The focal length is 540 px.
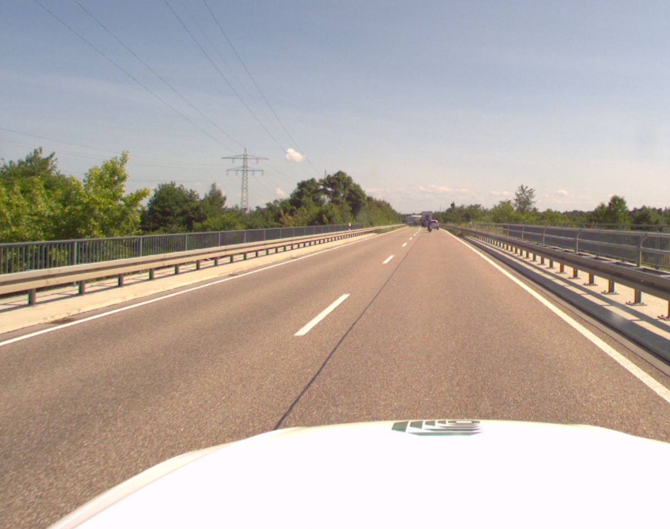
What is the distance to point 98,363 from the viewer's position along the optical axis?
654 cm

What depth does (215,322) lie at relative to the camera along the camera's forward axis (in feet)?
28.9

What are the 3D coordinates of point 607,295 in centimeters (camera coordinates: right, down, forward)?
(497, 57, 922)

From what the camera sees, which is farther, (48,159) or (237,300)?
(48,159)

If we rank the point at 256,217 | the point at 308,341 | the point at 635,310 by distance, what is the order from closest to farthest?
the point at 308,341, the point at 635,310, the point at 256,217

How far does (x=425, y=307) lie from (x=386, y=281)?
4119 mm

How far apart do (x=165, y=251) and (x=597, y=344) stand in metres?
13.5

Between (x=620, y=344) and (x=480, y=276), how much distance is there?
7.72 metres

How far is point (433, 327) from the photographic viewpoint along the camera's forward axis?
7.50 metres

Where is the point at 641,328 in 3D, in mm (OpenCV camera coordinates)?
(3899, 818, 6389)

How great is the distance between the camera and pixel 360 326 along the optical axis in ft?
25.9

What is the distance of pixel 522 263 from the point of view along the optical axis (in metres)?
16.1

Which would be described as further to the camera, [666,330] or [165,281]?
[165,281]

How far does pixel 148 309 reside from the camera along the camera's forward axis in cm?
1032

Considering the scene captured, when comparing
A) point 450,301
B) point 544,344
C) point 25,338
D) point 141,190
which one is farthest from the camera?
point 141,190

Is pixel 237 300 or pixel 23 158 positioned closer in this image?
pixel 237 300

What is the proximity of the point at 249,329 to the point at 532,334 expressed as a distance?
385cm

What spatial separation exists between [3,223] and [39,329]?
11326mm

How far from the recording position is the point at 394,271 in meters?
15.6

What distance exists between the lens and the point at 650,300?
27.7 ft

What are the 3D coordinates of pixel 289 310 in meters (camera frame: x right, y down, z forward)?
(-0.69, 0.74, 9.59)

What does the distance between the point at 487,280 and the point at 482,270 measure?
2336 mm

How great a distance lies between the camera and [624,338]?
624 centimetres
